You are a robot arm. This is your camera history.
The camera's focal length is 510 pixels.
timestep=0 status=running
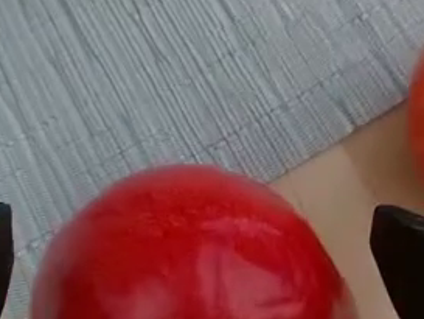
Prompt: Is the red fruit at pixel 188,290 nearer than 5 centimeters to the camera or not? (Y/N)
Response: N

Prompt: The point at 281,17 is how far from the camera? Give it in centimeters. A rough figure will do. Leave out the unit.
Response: 17

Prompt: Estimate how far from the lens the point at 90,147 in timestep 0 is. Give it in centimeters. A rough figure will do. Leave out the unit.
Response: 16

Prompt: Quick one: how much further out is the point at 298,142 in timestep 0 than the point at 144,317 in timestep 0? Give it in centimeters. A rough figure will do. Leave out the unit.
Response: 8

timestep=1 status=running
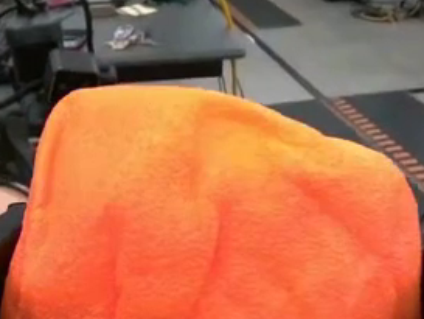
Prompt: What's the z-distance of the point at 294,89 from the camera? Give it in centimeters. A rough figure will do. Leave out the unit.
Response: 329

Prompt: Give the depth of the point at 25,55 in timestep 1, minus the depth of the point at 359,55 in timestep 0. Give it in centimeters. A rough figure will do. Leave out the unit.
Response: 33

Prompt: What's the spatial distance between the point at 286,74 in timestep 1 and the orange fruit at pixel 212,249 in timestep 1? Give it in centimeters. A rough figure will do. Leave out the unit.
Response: 355

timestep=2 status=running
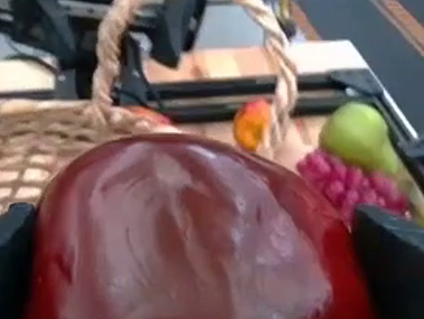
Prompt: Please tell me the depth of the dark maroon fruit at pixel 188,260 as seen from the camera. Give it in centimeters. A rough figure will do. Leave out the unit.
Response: 8

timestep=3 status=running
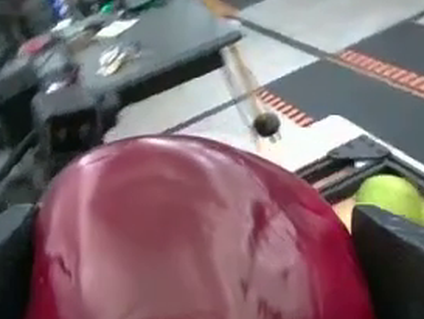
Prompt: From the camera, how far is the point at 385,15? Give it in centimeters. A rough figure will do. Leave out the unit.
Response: 331

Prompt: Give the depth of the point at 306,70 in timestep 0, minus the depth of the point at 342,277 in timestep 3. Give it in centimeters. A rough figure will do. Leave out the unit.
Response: 8

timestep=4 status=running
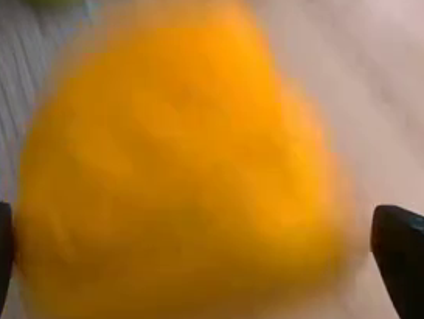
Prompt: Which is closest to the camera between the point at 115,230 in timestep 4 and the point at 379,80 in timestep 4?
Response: point at 115,230 in timestep 4

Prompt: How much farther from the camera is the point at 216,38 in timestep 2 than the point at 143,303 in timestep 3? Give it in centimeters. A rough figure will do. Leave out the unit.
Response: 227

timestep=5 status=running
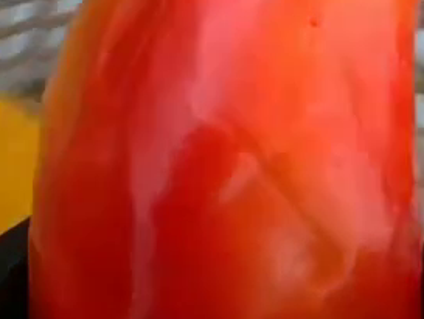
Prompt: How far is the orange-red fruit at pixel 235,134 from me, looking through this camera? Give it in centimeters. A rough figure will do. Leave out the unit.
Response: 6

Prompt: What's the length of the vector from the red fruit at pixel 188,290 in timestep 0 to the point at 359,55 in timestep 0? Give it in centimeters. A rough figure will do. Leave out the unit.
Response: 12

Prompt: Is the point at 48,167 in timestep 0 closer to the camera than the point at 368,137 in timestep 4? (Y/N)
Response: Y

